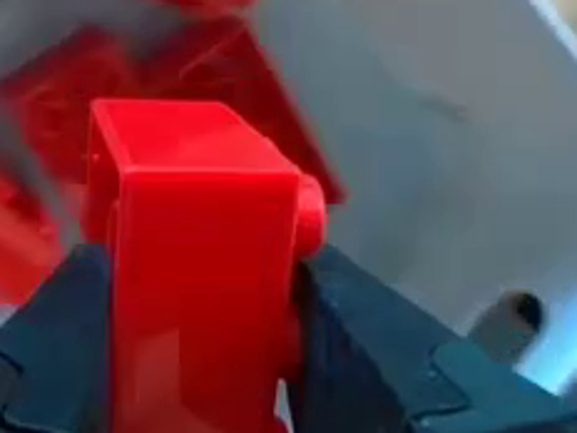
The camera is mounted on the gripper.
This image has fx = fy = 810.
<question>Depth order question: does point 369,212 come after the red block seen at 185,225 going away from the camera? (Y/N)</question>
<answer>Y</answer>
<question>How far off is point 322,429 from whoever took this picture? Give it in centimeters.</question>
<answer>8.5 cm</answer>
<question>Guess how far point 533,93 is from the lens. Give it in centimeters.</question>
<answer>21.5 cm</answer>
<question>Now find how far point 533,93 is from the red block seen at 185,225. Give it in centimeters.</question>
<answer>15.1 cm</answer>
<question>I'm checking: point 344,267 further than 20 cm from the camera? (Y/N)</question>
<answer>N</answer>
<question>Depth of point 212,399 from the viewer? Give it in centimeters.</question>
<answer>9.2 cm</answer>
